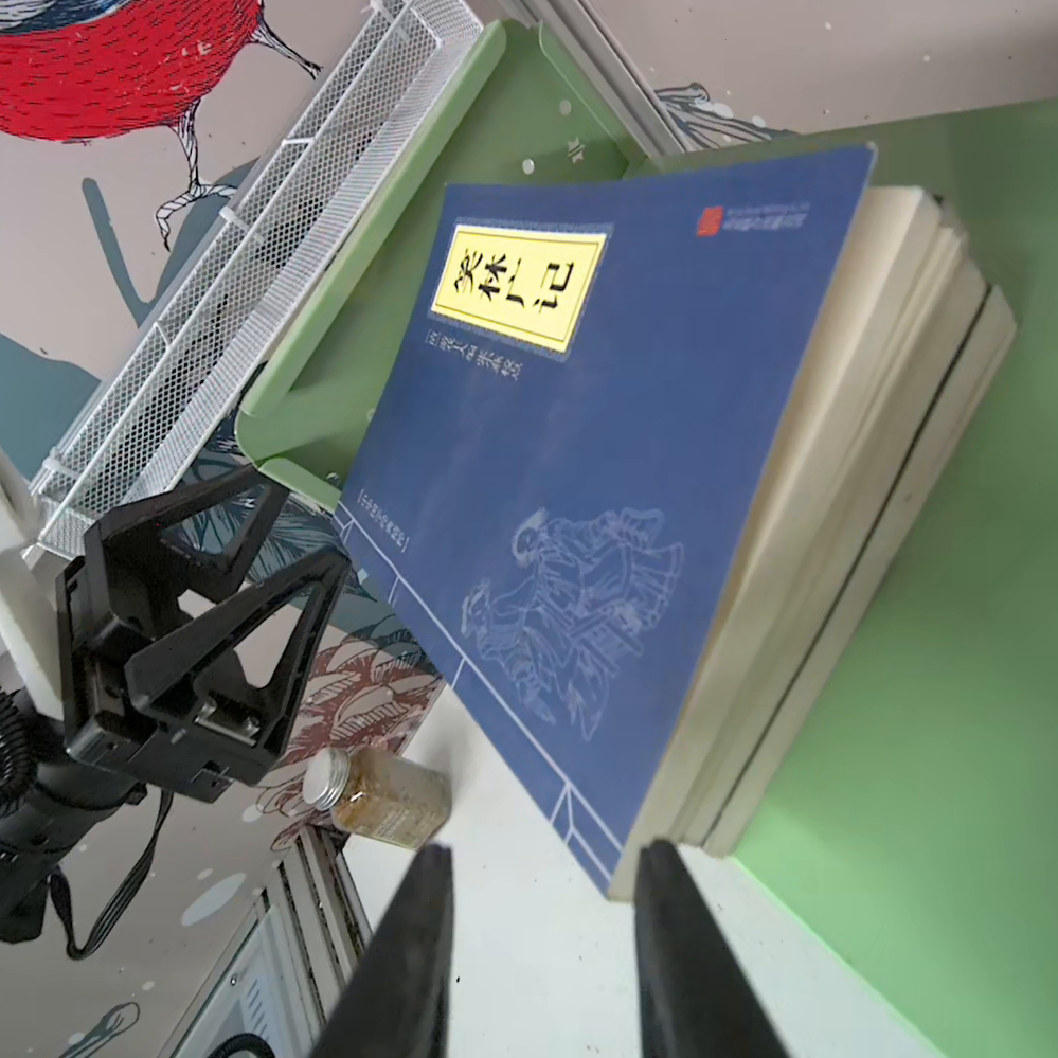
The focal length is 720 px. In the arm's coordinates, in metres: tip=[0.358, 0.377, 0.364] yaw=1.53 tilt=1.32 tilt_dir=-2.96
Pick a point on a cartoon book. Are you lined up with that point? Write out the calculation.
Cartoon book: pixel (698, 360)
Going straight down, the gripper lands at: (793, 971)
Gap right in the image ≈ 0.032 m (measured in the arm's xy plane; from this camera angle, the point appears left of the landing spot)
Gap up in the image ≈ 0.089 m
Image right, in the arm's axes = (cos(yaw), sin(yaw)) = (cos(1.53), sin(1.53)) = (0.041, 0.999)
Image up, in the arm's axes = (-sin(yaw), cos(yaw)) = (-0.999, 0.041)
Move = gap right × image right + gap up × image up = 0.032 × (0.041, 0.999) + 0.089 × (-0.999, 0.041) = (-0.088, 0.036) m
Target = tip + move = (0.358, 0.377) + (-0.088, 0.036) = (0.270, 0.413) m
Length of the move = √((-0.088)² + 0.036²) = 0.095 m
Lined up (within 0.02 m)? 0.095 ≥ 0.02, so no
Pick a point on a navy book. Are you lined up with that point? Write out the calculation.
Navy book: pixel (550, 488)
Going straight down, the gripper lands at: (793, 971)
Gap right in the image ≈ -0.016 m
Gap up in the image ≈ 0.090 m
Image right, in the arm's axes = (cos(yaw), sin(yaw)) = (cos(1.53), sin(1.53)) = (0.041, 0.999)
Image up, in the arm's axes = (-sin(yaw), cos(yaw)) = (-0.999, 0.041)
Move = gap right × image right + gap up × image up = -0.016 × (0.041, 0.999) + 0.090 × (-0.999, 0.041) = (-0.091, -0.012) m
Target = tip + move = (0.358, 0.377) + (-0.091, -0.012) = (0.267, 0.365) m
Length of the move = √((-0.091)² + (-0.012)²) = 0.092 m
Lined up (within 0.02 m)? 0.092 ≥ 0.02, so no
